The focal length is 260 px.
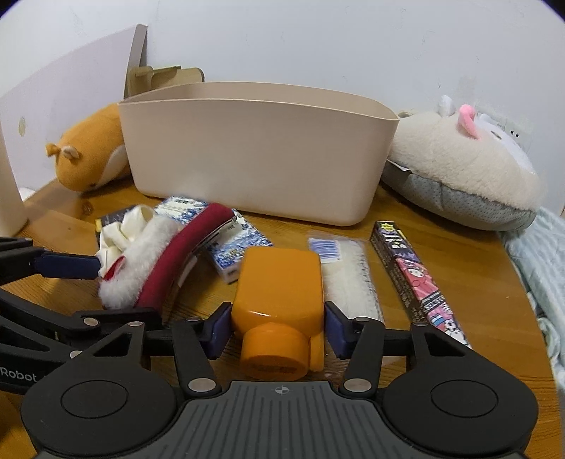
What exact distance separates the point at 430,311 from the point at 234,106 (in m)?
0.21

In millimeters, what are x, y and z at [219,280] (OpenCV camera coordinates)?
(-47, 25, 197)

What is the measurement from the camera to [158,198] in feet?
0.93

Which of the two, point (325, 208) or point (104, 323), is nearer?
point (104, 323)

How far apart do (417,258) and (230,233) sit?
15.6 cm

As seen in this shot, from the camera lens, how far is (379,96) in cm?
43.7

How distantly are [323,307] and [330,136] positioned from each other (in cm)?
13.5

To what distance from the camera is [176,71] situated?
0.45 metres

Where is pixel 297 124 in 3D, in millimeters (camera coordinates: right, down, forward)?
(13, -96, 189)

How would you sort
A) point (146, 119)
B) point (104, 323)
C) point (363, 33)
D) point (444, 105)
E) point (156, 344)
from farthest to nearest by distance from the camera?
point (363, 33)
point (444, 105)
point (146, 119)
point (104, 323)
point (156, 344)

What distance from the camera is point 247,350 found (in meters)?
0.11

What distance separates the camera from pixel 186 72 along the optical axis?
44.5 centimetres

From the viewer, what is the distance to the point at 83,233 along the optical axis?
0.741ft

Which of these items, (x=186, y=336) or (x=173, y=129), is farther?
(x=173, y=129)

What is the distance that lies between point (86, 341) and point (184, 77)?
56.4 centimetres

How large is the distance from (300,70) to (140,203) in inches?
16.14

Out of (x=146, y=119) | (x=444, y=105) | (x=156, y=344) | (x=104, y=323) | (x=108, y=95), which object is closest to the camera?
(x=156, y=344)

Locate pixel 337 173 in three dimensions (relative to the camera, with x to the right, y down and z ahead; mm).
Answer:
(48, -63, 214)

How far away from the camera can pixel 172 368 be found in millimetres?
126

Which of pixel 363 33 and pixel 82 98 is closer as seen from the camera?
pixel 363 33

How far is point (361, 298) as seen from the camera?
0.562 ft

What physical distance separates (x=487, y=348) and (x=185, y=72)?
2.161 feet

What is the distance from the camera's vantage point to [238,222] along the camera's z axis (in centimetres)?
21.8
